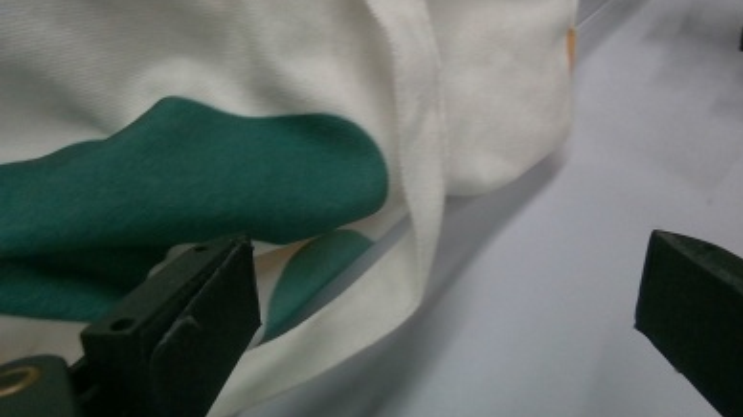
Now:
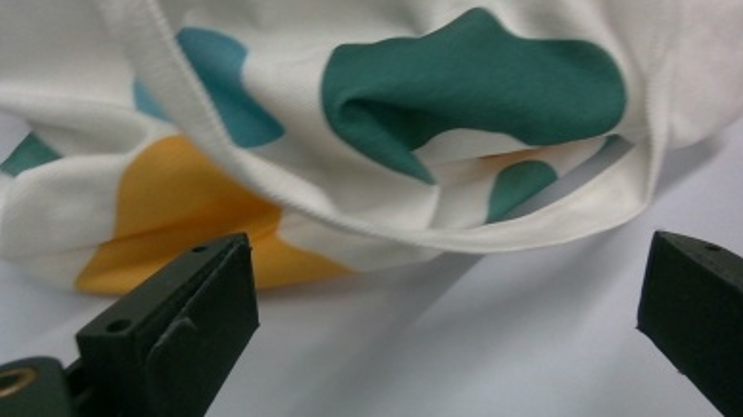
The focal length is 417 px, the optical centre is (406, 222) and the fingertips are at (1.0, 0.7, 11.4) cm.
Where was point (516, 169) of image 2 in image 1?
[311, 248]
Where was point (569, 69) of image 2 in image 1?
[314, 147]
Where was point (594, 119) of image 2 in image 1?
[350, 204]
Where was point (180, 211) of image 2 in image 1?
out of view
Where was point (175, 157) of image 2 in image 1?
out of view
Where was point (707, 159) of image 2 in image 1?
[550, 179]
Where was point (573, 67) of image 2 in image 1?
[319, 144]
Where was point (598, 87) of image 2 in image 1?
[349, 164]
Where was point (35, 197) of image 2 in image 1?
out of view
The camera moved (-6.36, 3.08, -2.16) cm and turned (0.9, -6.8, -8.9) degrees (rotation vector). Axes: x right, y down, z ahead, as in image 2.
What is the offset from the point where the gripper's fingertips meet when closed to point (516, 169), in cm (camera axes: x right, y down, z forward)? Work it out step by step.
In image 1: (311, 248)
Lens distortion: small
Without the rotation = (311, 248) rotated by (-0.9, 6.8, 8.9) degrees = (358, 243)
Disparity in x = 358 − 516 = -158 px
Pixels from centre = 358 − 406 = -48 px
Depth = (focal length × move right − pixels from centre × move ahead) / disparity = (417 × (-6.36) − (-48) × (-2.16)) / (-158) = (-2652.12 − 103.68) / (-158) = -2755.8 / (-158) = 17.4 cm
Right of the camera = (x − centre x) × depth / focal length = (516 − 406) × 17.4 / 417 = 4.6 cm
Down from the camera = (y − centre y) × depth / focal length = (169 − 222) × 17.4 / 417 = -2.2 cm
Offset = (right, down, depth) − fingertips = (4.6, -2.2, 17.4) − (1.0, 0.7, 11.4) = (3.6, -2.9, 6.0) cm
Would closing now pinch that exact spot? no
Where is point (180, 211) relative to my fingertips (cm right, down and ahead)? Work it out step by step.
In image 1: out of view, so can't triangulate
Depth by eye ≈ 14.5 cm
Right of the camera = (x − centre x) × depth / focal length = (180 − 406) × 14.5 / 417 = -7.9 cm
Down from the camera = (y − centre y) × depth / focal length = (211 − 222) × 14.5 / 417 = -0.4 cm
Offset = (right, down, depth) − fingertips = (-7.9, -0.4, 14.5) − (1.0, 0.7, 11.4) = (-8.9, -1.1, 3.1) cm
Would closing now pinch that exact spot? no
